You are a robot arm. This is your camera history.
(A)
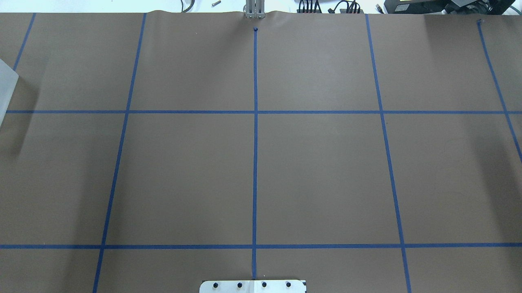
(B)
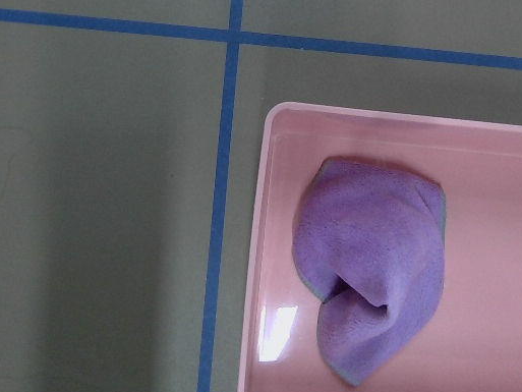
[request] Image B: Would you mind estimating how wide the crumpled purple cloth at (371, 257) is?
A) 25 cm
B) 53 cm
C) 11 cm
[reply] C) 11 cm
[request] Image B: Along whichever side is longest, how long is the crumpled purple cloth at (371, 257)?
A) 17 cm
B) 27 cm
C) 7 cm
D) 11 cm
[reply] A) 17 cm
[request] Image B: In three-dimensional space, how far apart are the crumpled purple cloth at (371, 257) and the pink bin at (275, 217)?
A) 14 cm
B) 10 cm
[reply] B) 10 cm
